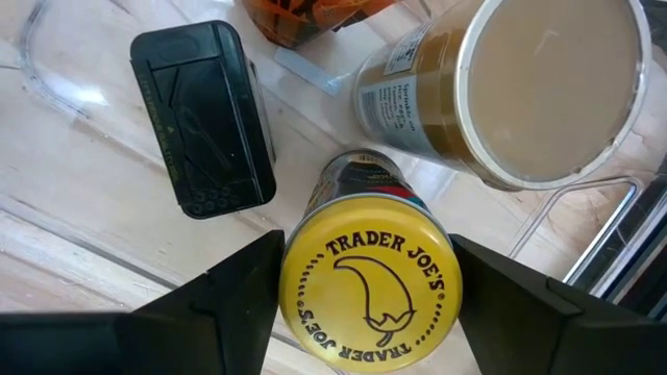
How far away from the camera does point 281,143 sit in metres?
0.19

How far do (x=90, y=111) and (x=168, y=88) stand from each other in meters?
0.11

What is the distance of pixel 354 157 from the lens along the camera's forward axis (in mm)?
172

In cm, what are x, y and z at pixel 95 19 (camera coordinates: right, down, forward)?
(-11.6, -8.3, 16.4)

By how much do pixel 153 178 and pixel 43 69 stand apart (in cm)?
7.2

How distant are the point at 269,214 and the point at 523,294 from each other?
154mm

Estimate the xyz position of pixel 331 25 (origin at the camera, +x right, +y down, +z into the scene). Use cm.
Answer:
(-0.1, -7.1, 14.7)

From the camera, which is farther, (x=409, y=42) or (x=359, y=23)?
(x=359, y=23)

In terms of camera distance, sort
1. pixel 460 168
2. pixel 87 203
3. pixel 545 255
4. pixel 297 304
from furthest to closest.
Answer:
pixel 545 255 → pixel 87 203 → pixel 460 168 → pixel 297 304

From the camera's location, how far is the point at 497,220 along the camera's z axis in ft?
0.75

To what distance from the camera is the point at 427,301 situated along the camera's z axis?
86 mm

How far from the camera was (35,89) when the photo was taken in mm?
166

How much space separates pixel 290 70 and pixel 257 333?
0.473ft

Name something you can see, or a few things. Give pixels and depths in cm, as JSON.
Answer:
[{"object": "tan-lidded can", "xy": [542, 84], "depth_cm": 8.6}, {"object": "yellow lid", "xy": [371, 286], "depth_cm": 8.5}, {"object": "black box", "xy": [203, 119], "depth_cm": 10.1}]

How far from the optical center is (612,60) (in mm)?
88

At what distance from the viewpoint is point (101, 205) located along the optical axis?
0.600 ft

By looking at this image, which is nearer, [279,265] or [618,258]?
[279,265]

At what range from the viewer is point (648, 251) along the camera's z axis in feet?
0.80
